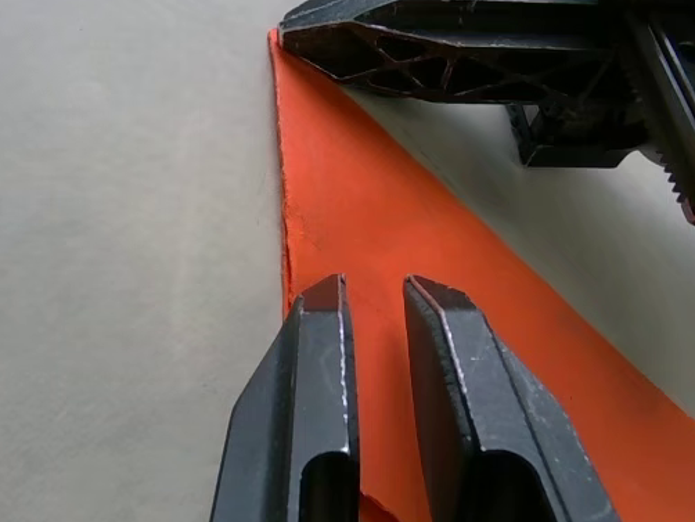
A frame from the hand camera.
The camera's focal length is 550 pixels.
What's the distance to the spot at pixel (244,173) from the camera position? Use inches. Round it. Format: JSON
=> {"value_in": 5}
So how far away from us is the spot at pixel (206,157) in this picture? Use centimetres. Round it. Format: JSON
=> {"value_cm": 12}
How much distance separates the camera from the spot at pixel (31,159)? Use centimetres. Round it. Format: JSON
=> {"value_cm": 10}
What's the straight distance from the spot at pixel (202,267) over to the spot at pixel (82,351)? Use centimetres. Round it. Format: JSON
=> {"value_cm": 3}
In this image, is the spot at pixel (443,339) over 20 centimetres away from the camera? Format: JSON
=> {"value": false}
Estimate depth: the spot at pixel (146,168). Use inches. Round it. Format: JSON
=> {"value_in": 4}
